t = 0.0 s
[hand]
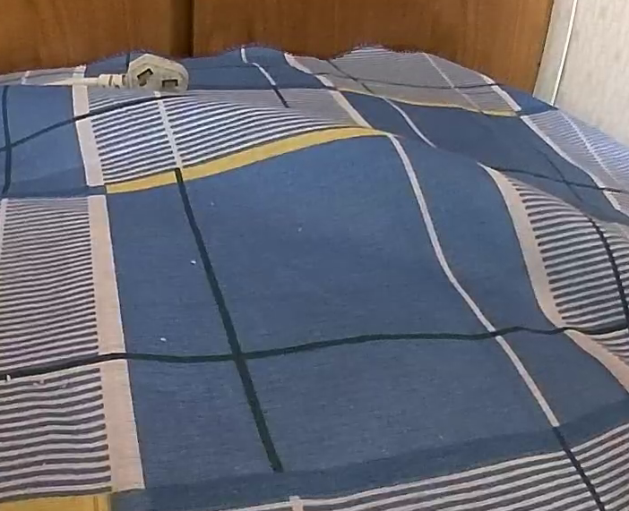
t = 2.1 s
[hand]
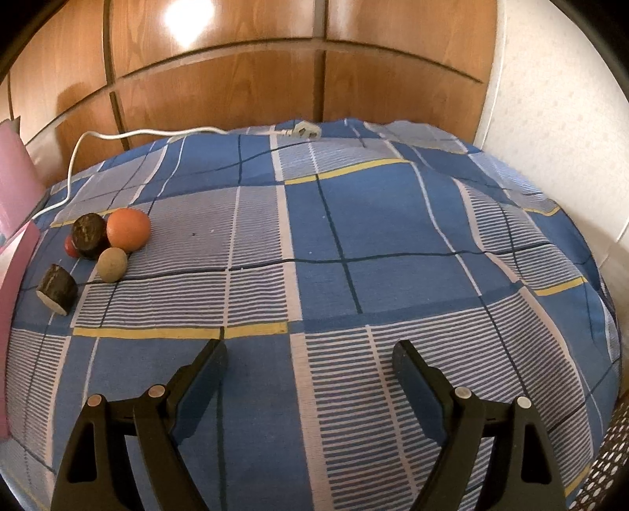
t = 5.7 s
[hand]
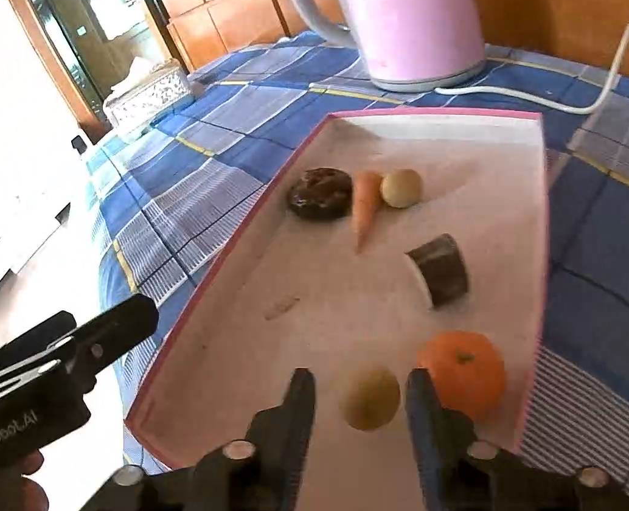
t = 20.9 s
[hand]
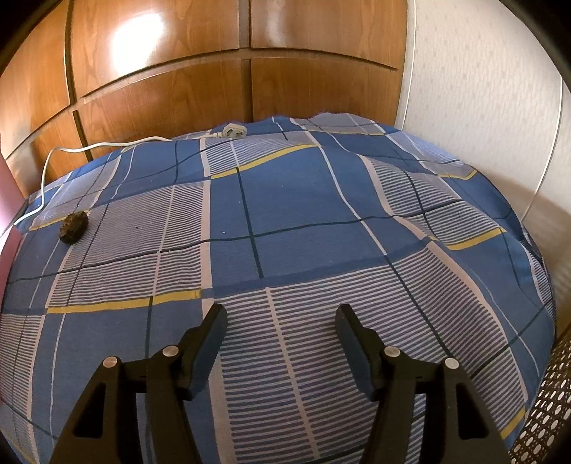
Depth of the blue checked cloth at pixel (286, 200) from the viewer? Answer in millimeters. From the look of it, the blue checked cloth at pixel (286, 200) is 204 millimetres from the camera.
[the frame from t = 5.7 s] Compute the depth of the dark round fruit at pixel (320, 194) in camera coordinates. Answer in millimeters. The dark round fruit at pixel (320, 194) appears at a camera distance of 258 millimetres.
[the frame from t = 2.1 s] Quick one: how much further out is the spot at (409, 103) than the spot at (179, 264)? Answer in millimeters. Taking the spot at (179, 264) as the reference, the spot at (409, 103) is farther away by 204 millimetres.
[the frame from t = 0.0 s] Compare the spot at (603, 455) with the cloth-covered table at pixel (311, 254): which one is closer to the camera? Depth-wise, of the spot at (603, 455) and the cloth-covered table at pixel (311, 254), the nearer is the spot at (603, 455).
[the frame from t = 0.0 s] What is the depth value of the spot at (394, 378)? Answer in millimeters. The distance between the lens and the spot at (394, 378) is 165 millimetres.
